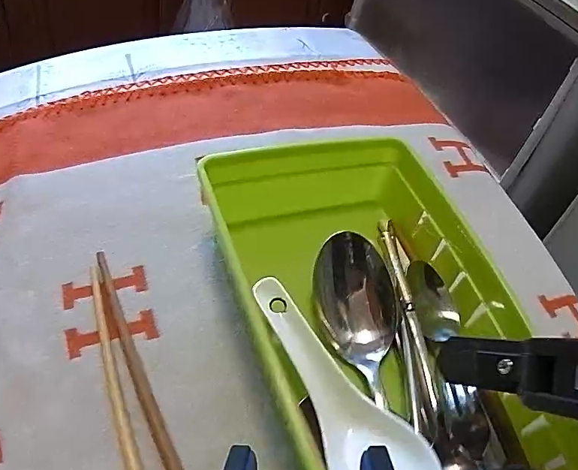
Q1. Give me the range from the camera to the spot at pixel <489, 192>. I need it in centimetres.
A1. The spot at pixel <489, 192> sits about 31.4 centimetres away.

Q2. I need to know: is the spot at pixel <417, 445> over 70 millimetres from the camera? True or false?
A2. true

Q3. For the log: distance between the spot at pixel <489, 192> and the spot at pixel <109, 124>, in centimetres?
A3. It comes to 27.6 centimetres.

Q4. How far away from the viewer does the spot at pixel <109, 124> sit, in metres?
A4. Roughly 0.313 metres from the viewpoint.

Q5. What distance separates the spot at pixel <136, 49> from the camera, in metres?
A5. It's about 0.406 metres away.

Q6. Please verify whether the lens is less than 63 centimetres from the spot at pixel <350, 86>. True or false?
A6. true

